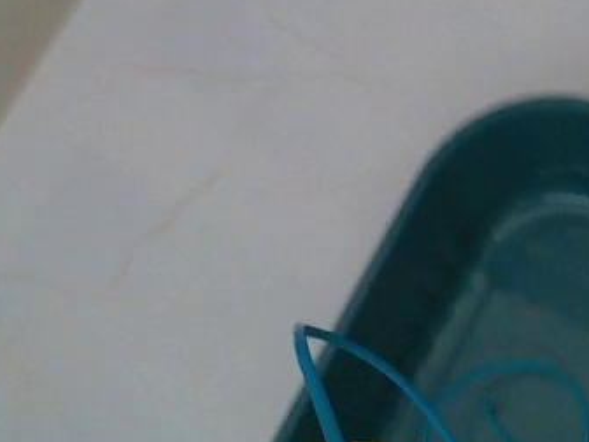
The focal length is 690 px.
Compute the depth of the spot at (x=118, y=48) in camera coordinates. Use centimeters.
47.8 cm or so.
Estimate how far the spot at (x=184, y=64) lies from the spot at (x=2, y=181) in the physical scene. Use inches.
Best guess: 6.1 in.
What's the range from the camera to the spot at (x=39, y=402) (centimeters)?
About 39.9 cm.
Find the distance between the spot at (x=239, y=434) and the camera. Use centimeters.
That's 33.3 cm.
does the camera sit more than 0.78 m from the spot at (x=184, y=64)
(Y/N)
N.
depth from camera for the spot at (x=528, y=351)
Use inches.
The camera is 11.0 in from the spot at (x=528, y=351).
